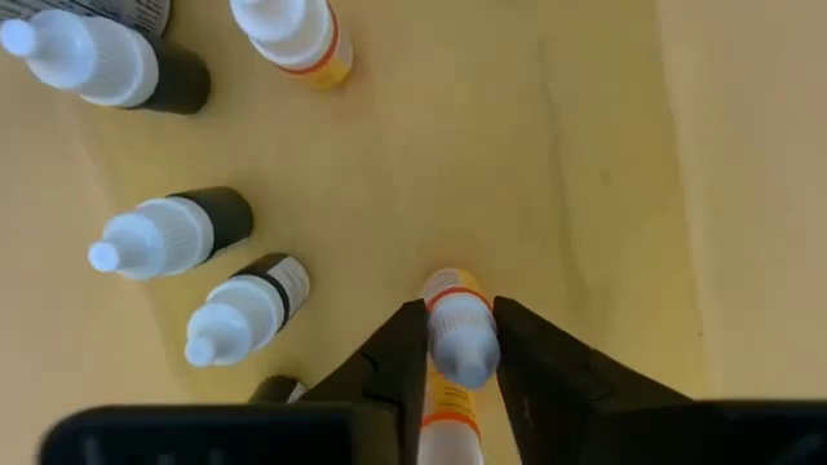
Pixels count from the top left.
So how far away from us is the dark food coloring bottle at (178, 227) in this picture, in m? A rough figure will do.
Around 0.09 m.

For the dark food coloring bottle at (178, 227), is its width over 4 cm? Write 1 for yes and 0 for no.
0

